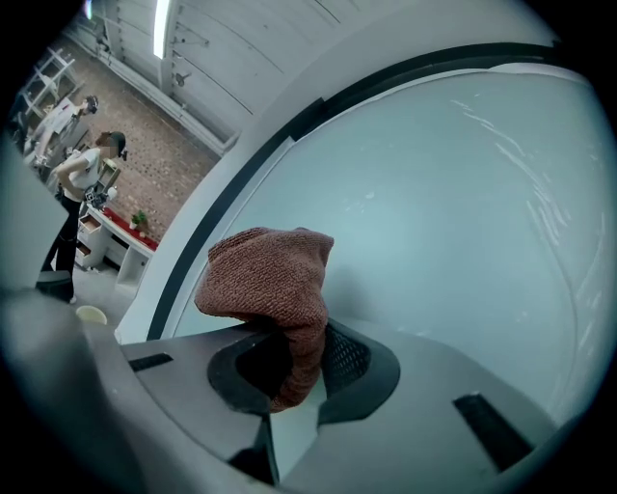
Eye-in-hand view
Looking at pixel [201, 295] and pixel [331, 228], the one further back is pixel [331, 228].
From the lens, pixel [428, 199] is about 10.1 cm away.
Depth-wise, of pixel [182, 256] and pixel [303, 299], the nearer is pixel [303, 299].
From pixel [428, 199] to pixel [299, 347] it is 14.9 cm.
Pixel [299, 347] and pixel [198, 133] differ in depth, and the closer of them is pixel [299, 347].
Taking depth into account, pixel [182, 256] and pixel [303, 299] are 66.1 cm apart.
